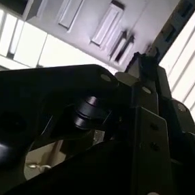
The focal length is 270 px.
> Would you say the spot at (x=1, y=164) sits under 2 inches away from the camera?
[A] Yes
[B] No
[B] No
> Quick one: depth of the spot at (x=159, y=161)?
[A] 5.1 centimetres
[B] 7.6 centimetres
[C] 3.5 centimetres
[B] 7.6 centimetres
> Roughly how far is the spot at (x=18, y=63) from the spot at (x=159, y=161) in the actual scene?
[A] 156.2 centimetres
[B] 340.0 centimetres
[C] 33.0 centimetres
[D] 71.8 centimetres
[C] 33.0 centimetres
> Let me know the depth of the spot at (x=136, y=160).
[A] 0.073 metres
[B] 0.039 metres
[A] 0.073 metres
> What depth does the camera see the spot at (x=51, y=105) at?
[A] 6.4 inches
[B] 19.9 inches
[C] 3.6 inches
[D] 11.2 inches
[C] 3.6 inches
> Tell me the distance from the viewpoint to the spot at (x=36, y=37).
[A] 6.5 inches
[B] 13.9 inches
[B] 13.9 inches
